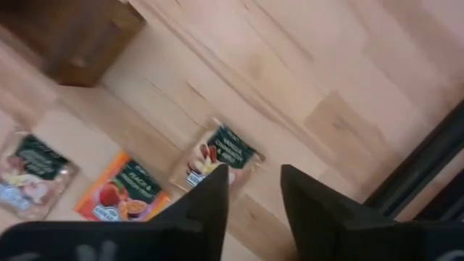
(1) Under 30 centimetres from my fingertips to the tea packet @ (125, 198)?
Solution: Yep.
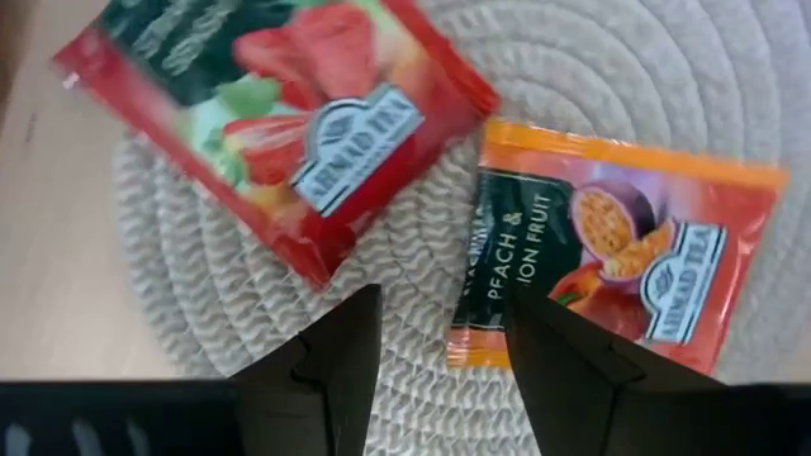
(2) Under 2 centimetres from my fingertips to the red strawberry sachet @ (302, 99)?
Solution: Nope.
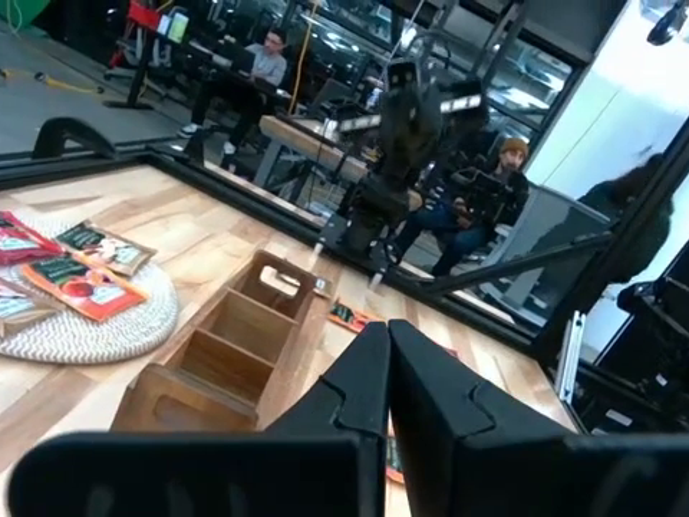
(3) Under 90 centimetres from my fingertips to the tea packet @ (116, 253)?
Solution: Yep.
